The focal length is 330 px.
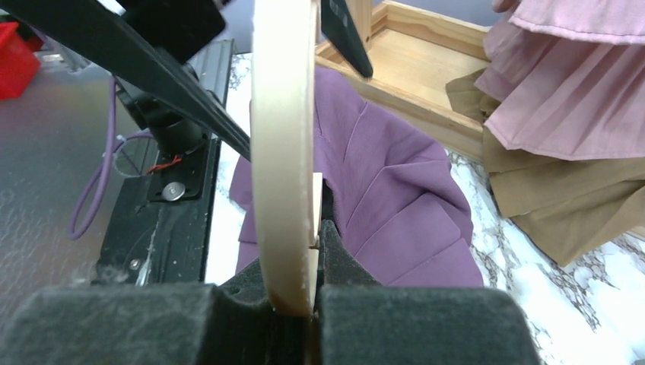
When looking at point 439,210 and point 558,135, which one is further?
point 439,210

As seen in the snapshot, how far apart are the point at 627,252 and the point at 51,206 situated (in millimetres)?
694

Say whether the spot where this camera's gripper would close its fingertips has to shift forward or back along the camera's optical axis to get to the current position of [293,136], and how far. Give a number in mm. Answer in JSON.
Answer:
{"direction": "back", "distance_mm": 97}

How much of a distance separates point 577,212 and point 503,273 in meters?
0.097

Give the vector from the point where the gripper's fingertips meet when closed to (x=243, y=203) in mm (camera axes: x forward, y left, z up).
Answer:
(268, 97, -5)

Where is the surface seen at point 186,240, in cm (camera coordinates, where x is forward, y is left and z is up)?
(39.1, 16.4, -6.7)

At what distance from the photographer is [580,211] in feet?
1.097

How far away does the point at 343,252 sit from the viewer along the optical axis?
10.3 cm

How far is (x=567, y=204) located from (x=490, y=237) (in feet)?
0.272

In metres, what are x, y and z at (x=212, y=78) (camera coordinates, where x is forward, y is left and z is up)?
(0.580, 0.197, 0.187)

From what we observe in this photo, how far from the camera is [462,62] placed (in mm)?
558

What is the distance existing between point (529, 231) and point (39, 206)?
611mm

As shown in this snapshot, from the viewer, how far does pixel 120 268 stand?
372 millimetres

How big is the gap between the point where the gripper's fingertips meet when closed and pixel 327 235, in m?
0.031

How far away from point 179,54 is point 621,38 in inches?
9.16

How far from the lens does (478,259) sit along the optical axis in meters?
0.354

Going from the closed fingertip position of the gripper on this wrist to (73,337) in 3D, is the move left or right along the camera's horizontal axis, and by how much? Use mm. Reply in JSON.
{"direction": "left", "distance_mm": 18}

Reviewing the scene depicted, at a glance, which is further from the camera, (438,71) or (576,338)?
(438,71)

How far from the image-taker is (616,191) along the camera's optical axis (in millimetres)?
325

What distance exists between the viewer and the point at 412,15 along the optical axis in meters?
0.594

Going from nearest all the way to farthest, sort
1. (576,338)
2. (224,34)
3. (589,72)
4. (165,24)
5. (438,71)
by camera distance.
(165,24), (589,72), (576,338), (438,71), (224,34)

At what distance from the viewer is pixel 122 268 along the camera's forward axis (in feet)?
1.217

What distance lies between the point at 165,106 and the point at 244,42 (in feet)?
1.114

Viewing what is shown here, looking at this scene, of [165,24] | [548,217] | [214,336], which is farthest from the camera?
[548,217]

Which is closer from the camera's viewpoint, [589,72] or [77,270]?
[589,72]

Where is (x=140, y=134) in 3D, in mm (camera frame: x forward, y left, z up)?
(504, 283, 76)

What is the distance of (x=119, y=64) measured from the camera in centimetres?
12.6
